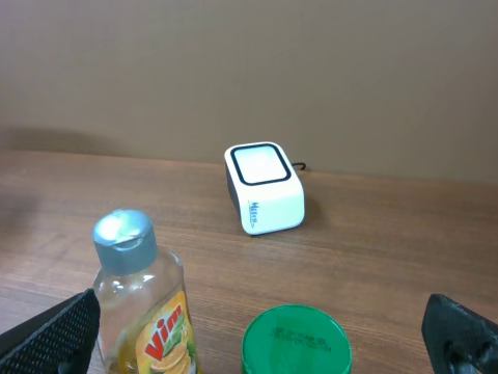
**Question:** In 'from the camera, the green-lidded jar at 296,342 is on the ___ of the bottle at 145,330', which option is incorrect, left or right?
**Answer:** left

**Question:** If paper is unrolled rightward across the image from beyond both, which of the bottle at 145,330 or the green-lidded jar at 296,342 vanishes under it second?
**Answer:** the green-lidded jar

